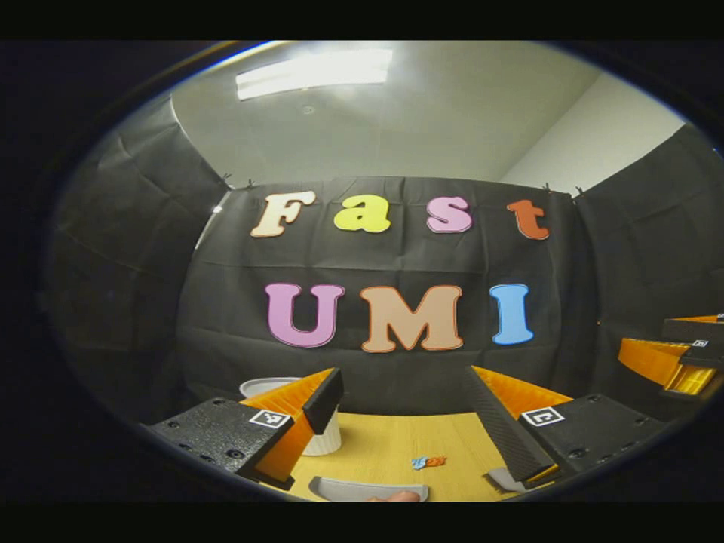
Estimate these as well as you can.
Prompt: Please verify whether the lens is less than 300 mm from the surface at (579, 347). (yes/no)
Response: No.

Prompt: What distance is the surface at (550, 351) from the camera at? Roughly is fine.
Response: 548 mm.

Prompt: how far is the surface at (545, 337) from the surface at (566, 331) in real life
Roughly is fine.
Response: 93 mm.

Prompt: What distance separates the surface at (593, 305) from the camera? Roughly is fine.
Response: 520 mm.

Prompt: Tell me how far into the scene the surface at (566, 331) sits, measured from the camera. Roughly is fine.
Response: 545 mm.

